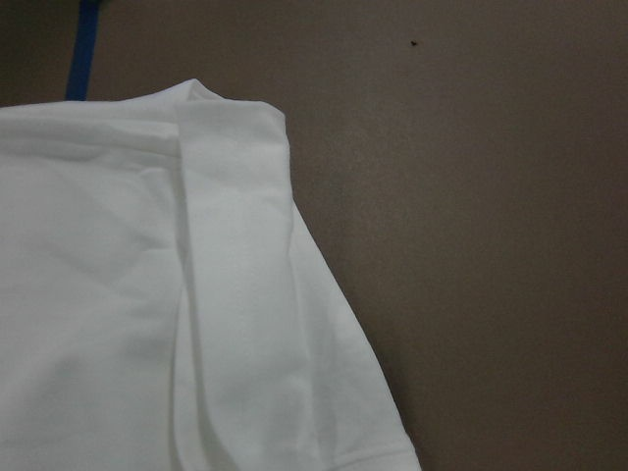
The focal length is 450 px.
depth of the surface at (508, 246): 226 mm.
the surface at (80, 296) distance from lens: 185 mm.
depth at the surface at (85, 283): 187 mm.
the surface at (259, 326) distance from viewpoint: 175 mm.
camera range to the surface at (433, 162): 240 mm.
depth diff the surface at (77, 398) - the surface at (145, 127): -54 mm.
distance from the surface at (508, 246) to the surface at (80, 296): 197 mm.
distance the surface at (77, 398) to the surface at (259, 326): 68 mm.
